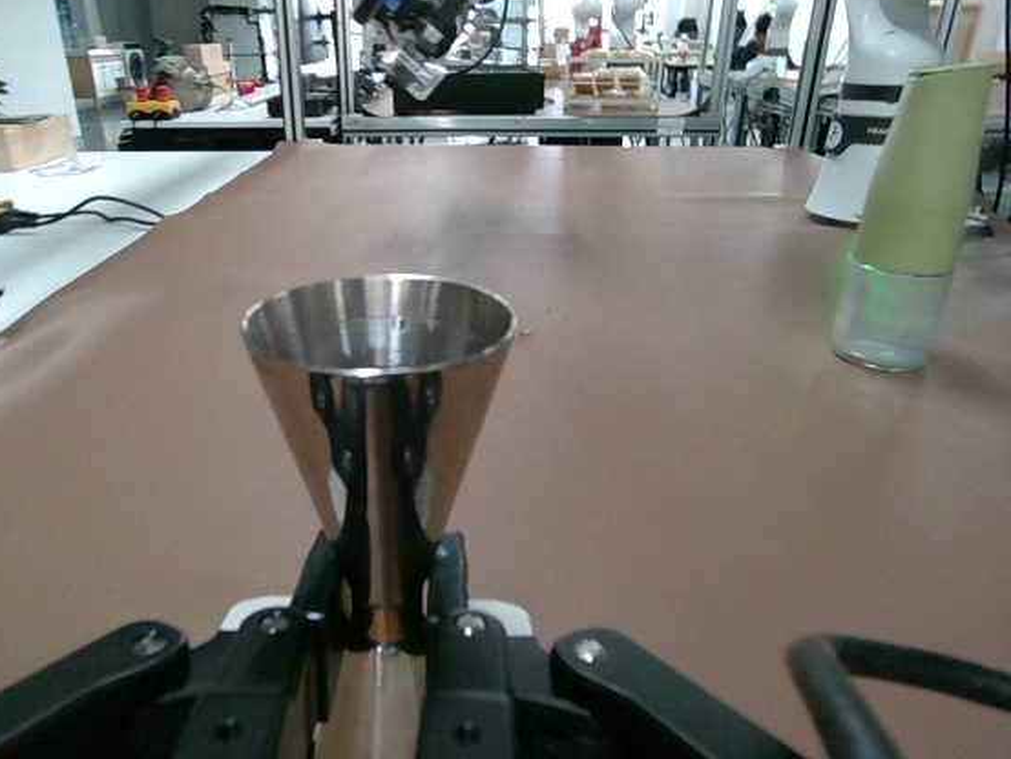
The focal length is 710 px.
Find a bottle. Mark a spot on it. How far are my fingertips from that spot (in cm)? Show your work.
Where the fingertips would meet: at (388, 596), depth: about 16.4 cm
Bottle: at (918, 194), depth: about 52.5 cm
Forward = object depth - fingertip depth = 52.5 - 16.4 = 36.1 cm
Right of the fingertips: about 37.4 cm
Down from the fingertips: about -16.3 cm
Total distance = sqrt(forward^2 + right^2 + down^2) = sqrt(36.1^2 + 37.4^2 + (-16.3)^2) = 54.5 cm
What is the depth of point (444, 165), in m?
1.456
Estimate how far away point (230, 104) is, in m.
2.616
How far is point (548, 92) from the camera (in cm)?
268.1
